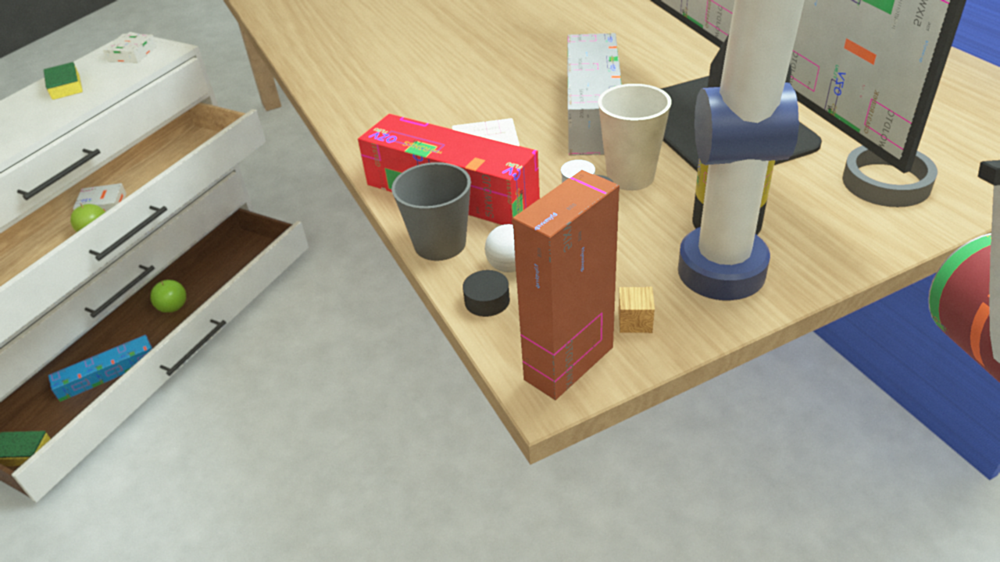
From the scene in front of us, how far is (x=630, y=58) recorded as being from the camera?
1.198m

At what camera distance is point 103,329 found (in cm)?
175.5

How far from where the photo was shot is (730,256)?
77.5 centimetres

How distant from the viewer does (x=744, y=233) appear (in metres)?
0.759

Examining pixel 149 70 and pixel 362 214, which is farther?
pixel 362 214

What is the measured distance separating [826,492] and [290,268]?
50.42 inches

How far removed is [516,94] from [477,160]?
0.933 feet

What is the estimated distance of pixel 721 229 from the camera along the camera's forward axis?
75.8cm

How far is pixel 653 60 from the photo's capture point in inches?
46.74

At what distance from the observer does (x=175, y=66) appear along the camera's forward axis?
66.74 inches

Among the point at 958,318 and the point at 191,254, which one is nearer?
the point at 958,318

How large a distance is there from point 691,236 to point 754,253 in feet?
0.212

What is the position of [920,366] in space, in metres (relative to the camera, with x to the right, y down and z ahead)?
(0.757, 0.154, 1.432)

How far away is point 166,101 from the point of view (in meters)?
1.684

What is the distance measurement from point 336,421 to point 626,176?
89.7cm

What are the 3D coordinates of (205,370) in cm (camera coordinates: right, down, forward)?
(-63.2, 19.2, 170.6)

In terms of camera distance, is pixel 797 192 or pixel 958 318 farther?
pixel 797 192

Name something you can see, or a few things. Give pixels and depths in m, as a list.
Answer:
- cube [636, 310]: 0.750 m
